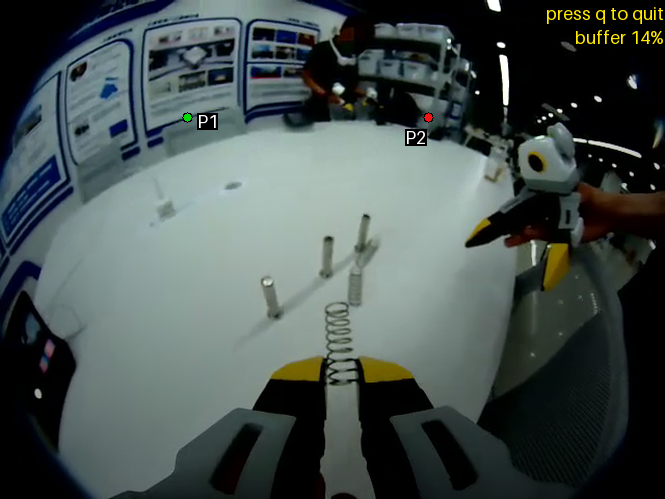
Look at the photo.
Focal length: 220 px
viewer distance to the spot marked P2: 72.8 inches.
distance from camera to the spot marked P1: 53.2 inches.
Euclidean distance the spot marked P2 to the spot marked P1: 92.9 inches.
